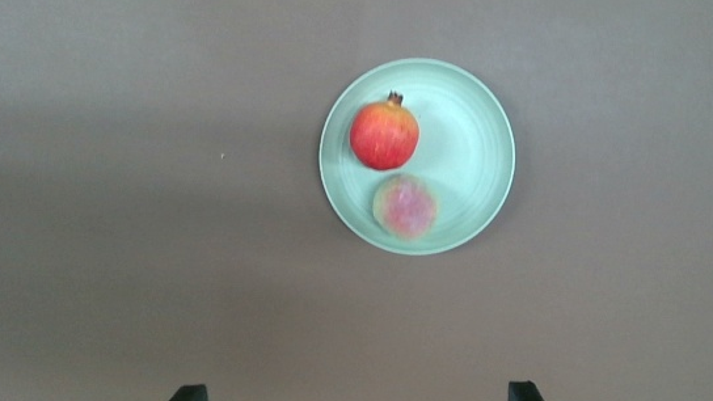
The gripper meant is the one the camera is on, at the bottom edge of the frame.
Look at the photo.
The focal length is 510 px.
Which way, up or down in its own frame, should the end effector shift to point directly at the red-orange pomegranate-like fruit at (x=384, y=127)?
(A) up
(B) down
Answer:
(A) up
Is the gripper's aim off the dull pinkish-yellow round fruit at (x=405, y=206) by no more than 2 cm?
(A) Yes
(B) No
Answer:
(B) No
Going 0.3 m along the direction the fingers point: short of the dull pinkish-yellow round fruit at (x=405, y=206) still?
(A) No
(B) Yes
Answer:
(B) Yes
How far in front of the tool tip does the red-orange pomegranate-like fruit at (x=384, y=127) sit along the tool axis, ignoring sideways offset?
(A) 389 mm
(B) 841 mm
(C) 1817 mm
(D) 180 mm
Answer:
(A) 389 mm
